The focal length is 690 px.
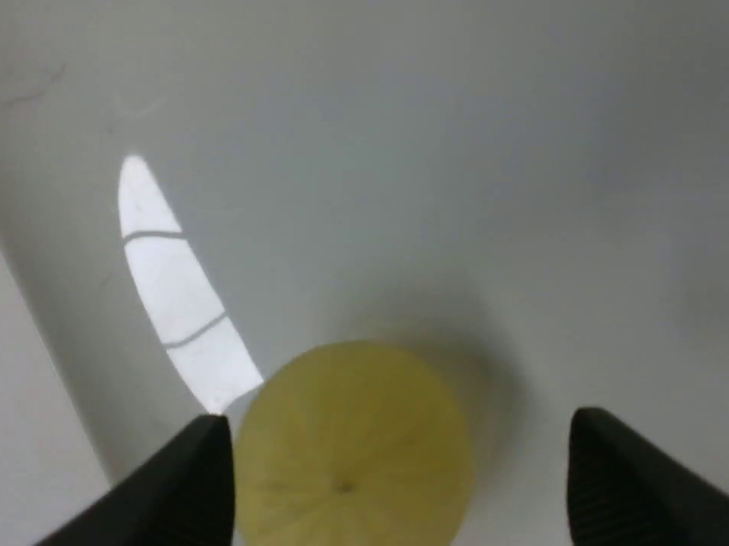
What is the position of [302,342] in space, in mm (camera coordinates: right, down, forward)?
(-17, 19, 190)

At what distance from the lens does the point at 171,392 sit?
20.6 cm

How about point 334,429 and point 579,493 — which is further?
point 334,429

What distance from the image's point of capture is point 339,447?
147 mm

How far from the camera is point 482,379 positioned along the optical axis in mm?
174

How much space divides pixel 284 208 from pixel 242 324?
0.117ft

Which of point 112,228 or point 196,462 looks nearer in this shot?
point 196,462

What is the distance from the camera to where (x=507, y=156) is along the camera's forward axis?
168 millimetres

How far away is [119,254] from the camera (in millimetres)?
209

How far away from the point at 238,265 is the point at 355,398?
0.210 feet

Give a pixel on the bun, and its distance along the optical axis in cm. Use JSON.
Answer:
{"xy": [351, 447], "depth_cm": 14.7}

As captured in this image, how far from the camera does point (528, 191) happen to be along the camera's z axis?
0.548 ft

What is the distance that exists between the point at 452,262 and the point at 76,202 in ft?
0.388

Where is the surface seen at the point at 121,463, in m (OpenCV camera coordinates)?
(-0.077, 0.060, 0.217)

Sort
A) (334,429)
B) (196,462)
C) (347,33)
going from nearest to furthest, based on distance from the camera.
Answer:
(196,462) → (334,429) → (347,33)

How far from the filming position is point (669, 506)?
8.3cm

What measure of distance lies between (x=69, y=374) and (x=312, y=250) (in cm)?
9.7

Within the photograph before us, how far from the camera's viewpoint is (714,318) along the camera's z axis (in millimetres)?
155
